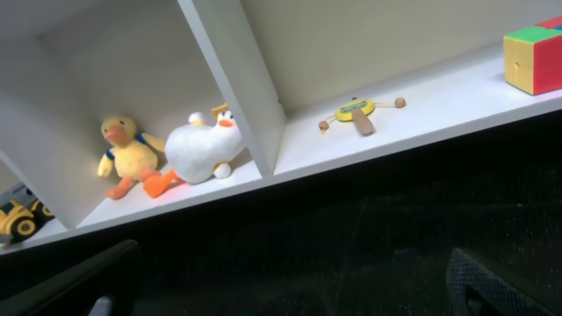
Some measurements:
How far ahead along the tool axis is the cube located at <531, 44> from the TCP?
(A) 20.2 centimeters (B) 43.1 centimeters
(A) 20.2 centimeters
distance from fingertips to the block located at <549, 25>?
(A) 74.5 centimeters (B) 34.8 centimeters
(B) 34.8 centimeters
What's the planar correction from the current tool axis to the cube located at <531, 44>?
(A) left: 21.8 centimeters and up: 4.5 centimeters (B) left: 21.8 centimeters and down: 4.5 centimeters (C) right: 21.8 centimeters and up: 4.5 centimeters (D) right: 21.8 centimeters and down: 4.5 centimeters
(C) right: 21.8 centimeters and up: 4.5 centimeters
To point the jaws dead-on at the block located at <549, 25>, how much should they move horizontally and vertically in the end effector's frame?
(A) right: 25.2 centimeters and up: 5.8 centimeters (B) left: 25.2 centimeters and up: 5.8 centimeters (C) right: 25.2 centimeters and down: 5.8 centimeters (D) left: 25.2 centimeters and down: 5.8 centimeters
(A) right: 25.2 centimeters and up: 5.8 centimeters
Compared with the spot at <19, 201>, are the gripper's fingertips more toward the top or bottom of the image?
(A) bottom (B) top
(A) bottom
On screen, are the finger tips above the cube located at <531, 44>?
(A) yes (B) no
(B) no
